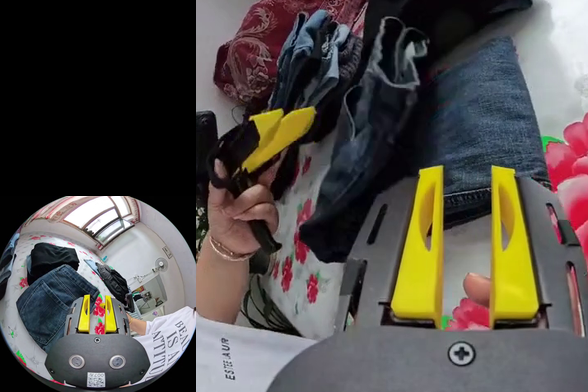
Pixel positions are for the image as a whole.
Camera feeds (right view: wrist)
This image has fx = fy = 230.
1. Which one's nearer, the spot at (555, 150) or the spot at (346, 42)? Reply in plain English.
In the comparison between the spot at (555, 150) and the spot at (346, 42), the closer to the camera is the spot at (555, 150).
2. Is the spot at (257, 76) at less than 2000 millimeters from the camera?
Yep.
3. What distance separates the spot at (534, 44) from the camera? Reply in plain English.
The scene depth at the spot at (534, 44) is 249 millimeters.
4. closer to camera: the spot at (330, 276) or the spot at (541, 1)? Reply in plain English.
For the spot at (330, 276) versus the spot at (541, 1), closer to the camera is the spot at (541, 1).
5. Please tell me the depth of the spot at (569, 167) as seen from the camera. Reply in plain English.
The depth of the spot at (569, 167) is 190 millimeters.
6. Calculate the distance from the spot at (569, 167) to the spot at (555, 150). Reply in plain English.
The segment joining the spot at (569, 167) and the spot at (555, 150) has a length of 27 millimeters.
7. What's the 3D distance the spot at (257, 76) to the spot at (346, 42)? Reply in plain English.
The distance from the spot at (257, 76) to the spot at (346, 42) is 632 millimeters.
